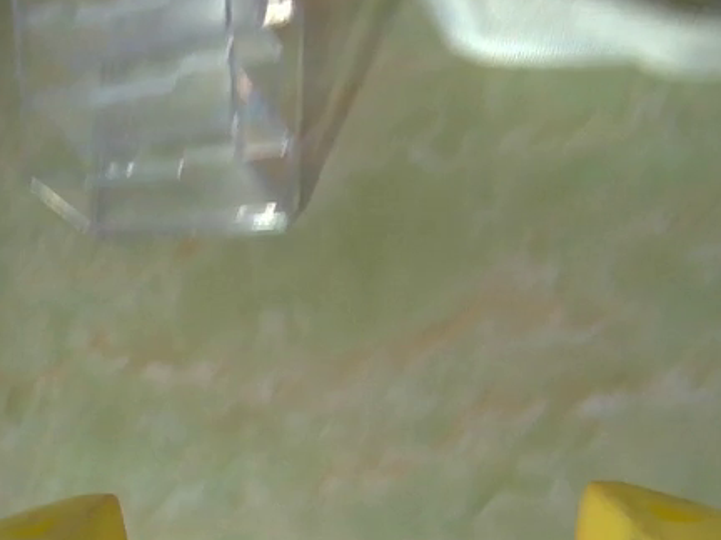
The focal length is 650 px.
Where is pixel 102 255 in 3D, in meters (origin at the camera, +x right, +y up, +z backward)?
(-0.120, 0.007, -0.298)

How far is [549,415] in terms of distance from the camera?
219mm

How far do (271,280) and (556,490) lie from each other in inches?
5.17

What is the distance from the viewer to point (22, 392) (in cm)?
30.3

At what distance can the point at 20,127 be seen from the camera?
33.1 cm

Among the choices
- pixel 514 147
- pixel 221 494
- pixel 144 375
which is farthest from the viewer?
pixel 144 375

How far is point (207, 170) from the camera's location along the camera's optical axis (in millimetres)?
281

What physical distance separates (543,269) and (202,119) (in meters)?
0.14

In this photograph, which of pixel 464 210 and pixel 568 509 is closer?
pixel 568 509

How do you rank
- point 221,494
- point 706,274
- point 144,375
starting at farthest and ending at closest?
1. point 144,375
2. point 221,494
3. point 706,274

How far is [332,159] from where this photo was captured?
0.26m

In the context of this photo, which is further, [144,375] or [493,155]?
[144,375]

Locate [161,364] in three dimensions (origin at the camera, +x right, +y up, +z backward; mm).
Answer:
(-86, -41, -278)

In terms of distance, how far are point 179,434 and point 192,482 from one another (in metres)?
0.02

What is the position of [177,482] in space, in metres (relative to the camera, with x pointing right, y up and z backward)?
(-0.076, -0.088, -0.266)

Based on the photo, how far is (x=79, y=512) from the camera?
82mm

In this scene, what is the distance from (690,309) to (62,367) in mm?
261

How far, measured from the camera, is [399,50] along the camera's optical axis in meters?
0.26

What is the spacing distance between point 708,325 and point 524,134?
0.291 feet

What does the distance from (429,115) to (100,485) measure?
0.689 feet

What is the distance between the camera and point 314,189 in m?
0.26

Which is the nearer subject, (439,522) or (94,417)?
(439,522)

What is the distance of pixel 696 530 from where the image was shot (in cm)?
7.5
